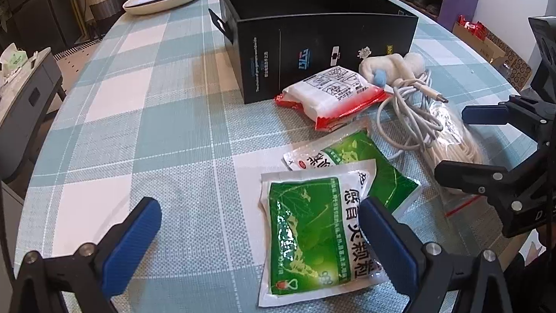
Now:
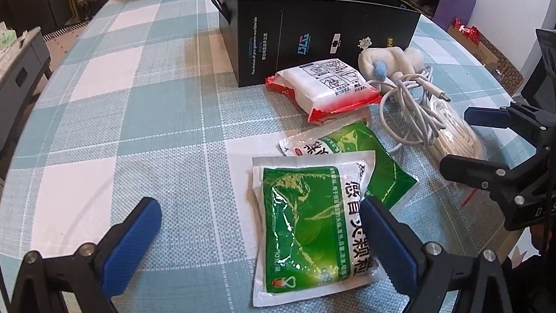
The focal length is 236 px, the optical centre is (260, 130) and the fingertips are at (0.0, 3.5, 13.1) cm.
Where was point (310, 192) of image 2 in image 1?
[311, 200]
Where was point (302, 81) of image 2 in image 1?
[306, 93]
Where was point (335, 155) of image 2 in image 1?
[337, 167]
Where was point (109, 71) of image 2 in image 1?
[121, 92]
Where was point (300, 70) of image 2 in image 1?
[303, 84]
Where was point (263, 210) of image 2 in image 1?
[269, 220]
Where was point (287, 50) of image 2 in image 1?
[289, 66]
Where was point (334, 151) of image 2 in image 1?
[335, 162]
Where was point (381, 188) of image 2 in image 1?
[382, 195]
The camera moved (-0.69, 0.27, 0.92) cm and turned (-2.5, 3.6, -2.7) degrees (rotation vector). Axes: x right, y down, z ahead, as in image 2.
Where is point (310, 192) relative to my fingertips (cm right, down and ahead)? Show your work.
In image 1: (311, 200)
Lens distortion: small
Without the rotation = (311, 200) rotated by (2.5, -3.6, 2.7) degrees = (292, 190)
Parallax in x = 292 - 310 = -18 px
Pixels from centre = 292 - 260 = 32 px
Depth = (focal length · move right - pixels from centre · move ahead) / parallax = (236 · (-0.69) - 32 · 0.92) / (-18) = (-162.84 - 29.44) / (-18) = -192.28 / (-18) = 10.7 cm
Right of the camera ≈ 2.4 cm
Down from the camera ≈ 2.9 cm
Offset = (right, down, depth) - fingertips = (2.4, 2.9, 10.7) - (0.0, 3.5, 13.1) = (2.4, -0.6, -2.4) cm
Would the fingertips close on that exact spot? maybe
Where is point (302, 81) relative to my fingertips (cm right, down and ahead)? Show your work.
In image 1: (306, 93)
Lens distortion: small
Without the rotation = (306, 93) rotated by (2.5, -3.6, 2.7) degrees = (293, 85)
Parallax in x = 293 - 302 = -9 px, too small to triangulate
Depth ≈ 15.3 cm
Right of the camera = (x - centre x) · depth / focal length = (302 - 260) · 15.3 / 236 = 2.7 cm
Down from the camera = (y - centre y) · depth / focal length = (81 - 130) · 15.3 / 236 = -3.2 cm
Offset = (right, down, depth) - fingertips = (2.7, -3.2, 15.3) - (0.0, 3.5, 13.1) = (2.7, -6.7, 2.2) cm
Would the fingertips close on that exact spot? no
